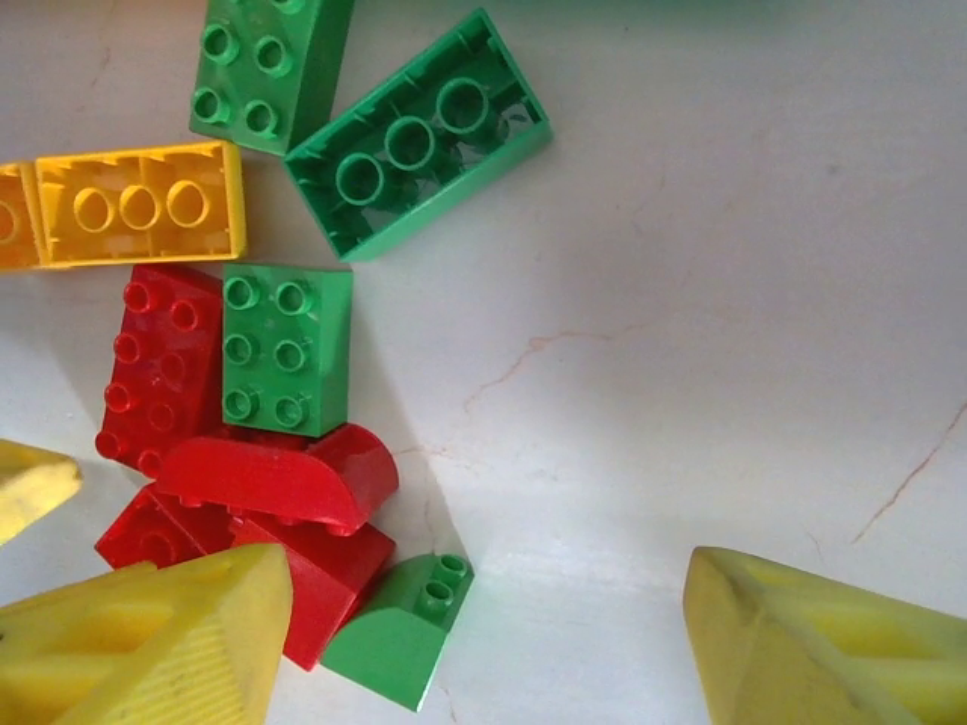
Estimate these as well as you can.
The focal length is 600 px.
Input: Moving your eyes downward from the top of the picture, which do you hit first: the green lego at [458, 117] or the red hollow lego at [334, 482]?
Output: the green lego
Input: If you swept your eyes down from the top edge of the picture, which of the green lego at [458, 117] or the small green brick at [387, 650] would you come to first?
Output: the green lego
